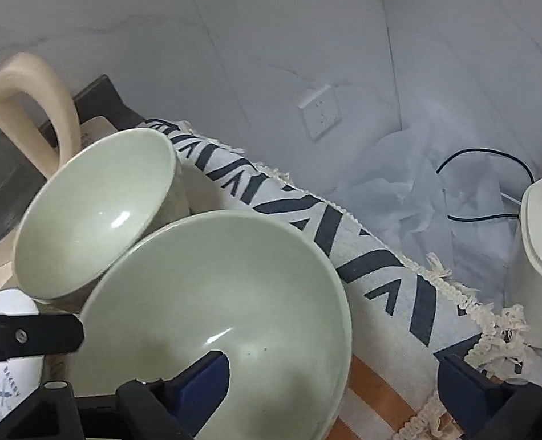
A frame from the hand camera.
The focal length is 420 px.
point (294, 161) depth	85.9cm
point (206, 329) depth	25.0cm
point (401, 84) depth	93.4cm
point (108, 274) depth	22.9cm
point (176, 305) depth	24.6cm
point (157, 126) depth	46.0cm
